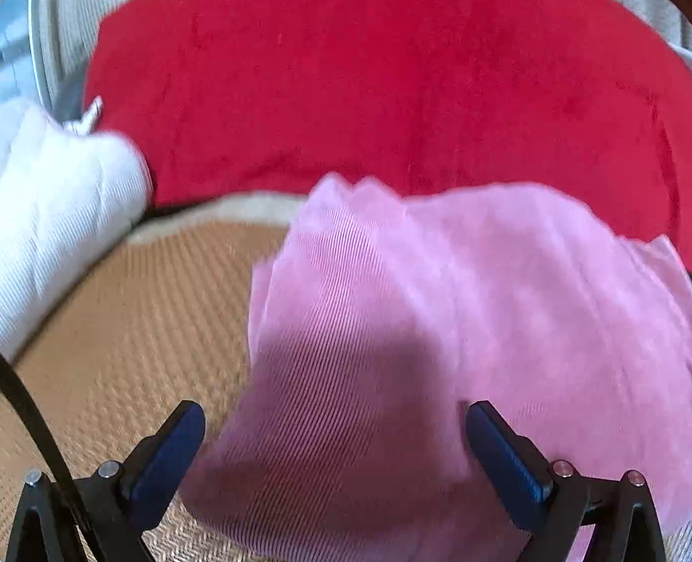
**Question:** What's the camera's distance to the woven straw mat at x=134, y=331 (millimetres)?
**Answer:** 165 millimetres

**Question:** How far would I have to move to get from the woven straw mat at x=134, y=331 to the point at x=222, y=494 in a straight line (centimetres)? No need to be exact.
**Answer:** 14 centimetres

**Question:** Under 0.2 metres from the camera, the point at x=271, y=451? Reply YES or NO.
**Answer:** YES

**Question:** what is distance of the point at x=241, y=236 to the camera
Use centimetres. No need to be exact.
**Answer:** 23 centimetres

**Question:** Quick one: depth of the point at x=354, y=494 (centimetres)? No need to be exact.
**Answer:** 9 centimetres

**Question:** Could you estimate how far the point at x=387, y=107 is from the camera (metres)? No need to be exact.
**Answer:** 0.36 metres

